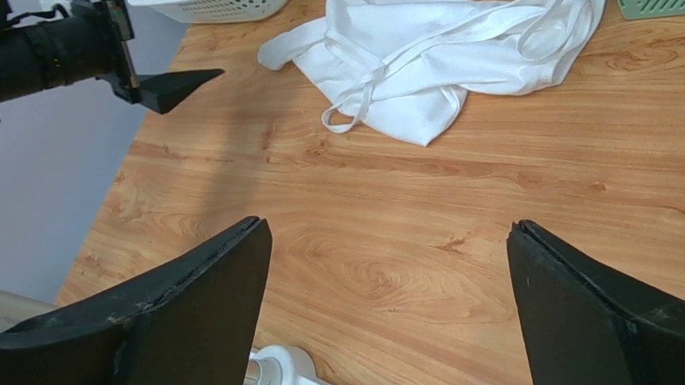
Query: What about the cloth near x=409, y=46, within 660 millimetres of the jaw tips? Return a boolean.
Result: true
